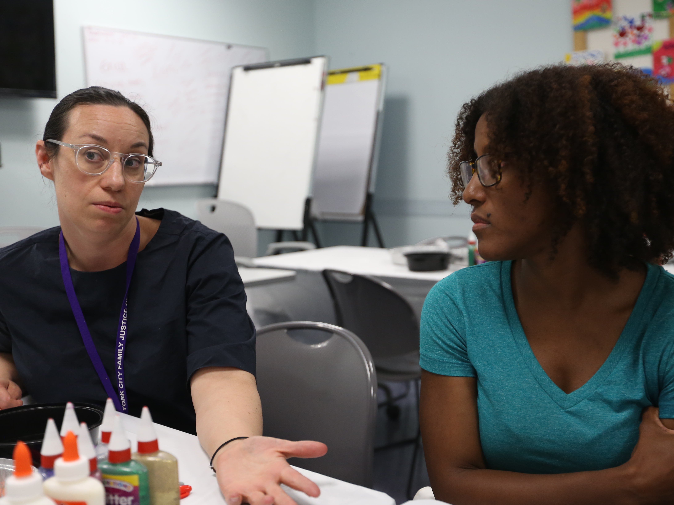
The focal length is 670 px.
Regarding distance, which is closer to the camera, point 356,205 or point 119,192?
point 119,192

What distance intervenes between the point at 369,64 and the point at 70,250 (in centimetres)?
458

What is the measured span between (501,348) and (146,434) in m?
0.61

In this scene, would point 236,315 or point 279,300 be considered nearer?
point 236,315

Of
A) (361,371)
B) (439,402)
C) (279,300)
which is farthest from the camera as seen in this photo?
(279,300)

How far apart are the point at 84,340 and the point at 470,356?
737 mm

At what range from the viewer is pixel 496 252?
3.55 feet

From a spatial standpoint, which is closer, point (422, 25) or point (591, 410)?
point (591, 410)

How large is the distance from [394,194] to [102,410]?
460 cm

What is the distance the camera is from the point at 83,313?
4.41 feet

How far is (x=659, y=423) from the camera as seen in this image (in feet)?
3.23

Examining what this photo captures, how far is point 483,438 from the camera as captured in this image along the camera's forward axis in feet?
3.64

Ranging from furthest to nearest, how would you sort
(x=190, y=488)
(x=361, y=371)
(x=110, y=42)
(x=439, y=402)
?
(x=110, y=42) → (x=361, y=371) → (x=439, y=402) → (x=190, y=488)

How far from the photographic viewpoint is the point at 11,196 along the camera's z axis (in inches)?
167

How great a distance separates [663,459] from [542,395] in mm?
194

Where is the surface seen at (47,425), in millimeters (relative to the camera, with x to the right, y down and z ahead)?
(-282, 169, 666)

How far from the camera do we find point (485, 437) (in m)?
1.10

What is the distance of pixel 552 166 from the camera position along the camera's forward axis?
40.8 inches

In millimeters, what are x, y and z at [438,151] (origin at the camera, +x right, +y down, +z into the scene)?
(786, -784, 5211)

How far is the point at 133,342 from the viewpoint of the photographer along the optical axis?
52.2 inches

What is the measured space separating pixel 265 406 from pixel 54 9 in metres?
3.69

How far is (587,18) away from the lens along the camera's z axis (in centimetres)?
433

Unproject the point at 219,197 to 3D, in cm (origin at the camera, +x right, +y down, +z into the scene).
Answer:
(-90, -42, 526)
